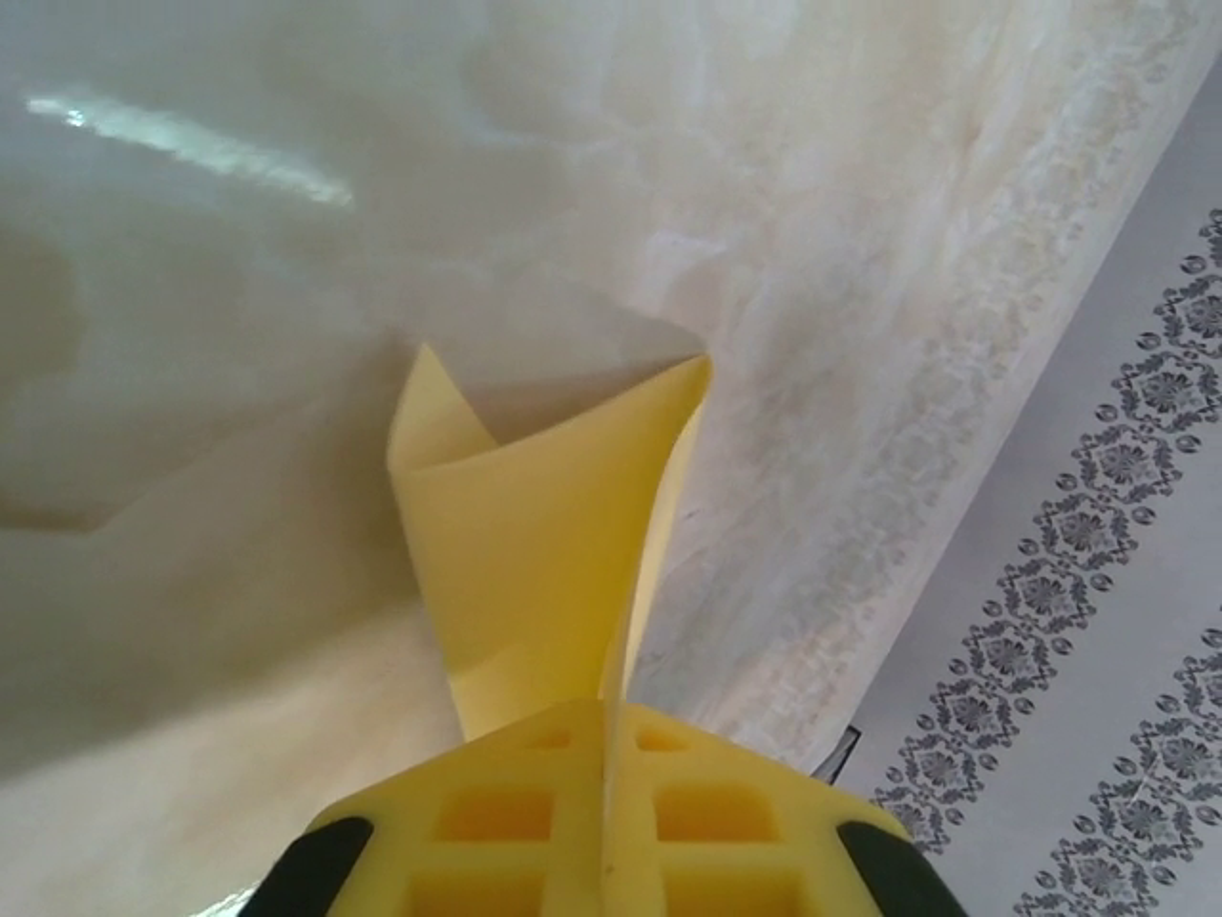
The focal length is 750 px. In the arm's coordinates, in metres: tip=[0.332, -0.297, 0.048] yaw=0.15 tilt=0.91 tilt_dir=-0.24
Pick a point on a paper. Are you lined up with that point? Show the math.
Paper: pixel (537, 533)
Spot straight below the gripper: (453, 617)
Error right in the picture ≈ 0.016 m
Error up in the picture ≈ 0.006 m
Picture right, in the arm's axes = (cos(yaw), sin(yaw)) = (cos(0.15), sin(0.15)) = (0.989, 0.149)
Picture up, in the arm's axes = (-sin(yaw), cos(yaw)) = (-0.149, 0.989)
Move = error right × picture right + error up × picture up = 0.016 × (0.989, 0.149) + 0.006 × (-0.149, 0.989) = (0.015, 0.008) m
Target = tip + move = (0.332, -0.297) + (0.015, 0.008) = (0.347, -0.289) m
Distance to move = √(0.015² + 0.008²) = 0.017 m
Lined up (within 0.02 m)? 0.017 < 0.02, so yes
